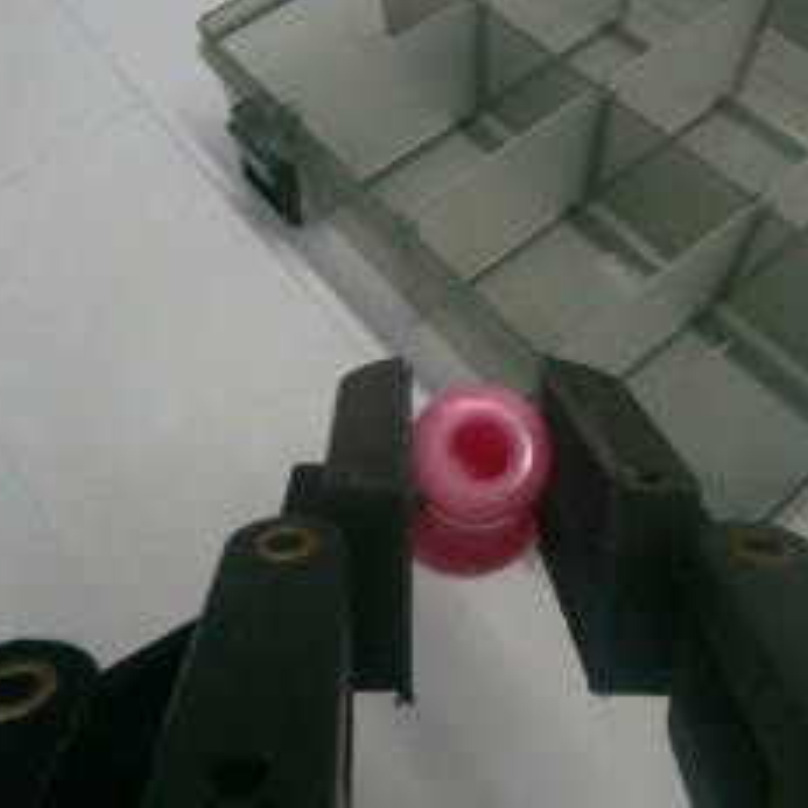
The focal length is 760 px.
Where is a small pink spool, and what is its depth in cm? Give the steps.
Location: (480, 442)
Edges: (480, 386), (480, 571)
Span in the image = 571 - 386 = 185 px
Real span ~ 2.4 cm
Depth = focal length * real span / span in the image = 760 * 2.4 / 185 = 9.9 cm
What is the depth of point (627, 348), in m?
0.18
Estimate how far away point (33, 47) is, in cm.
28.0
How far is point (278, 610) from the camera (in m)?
0.06
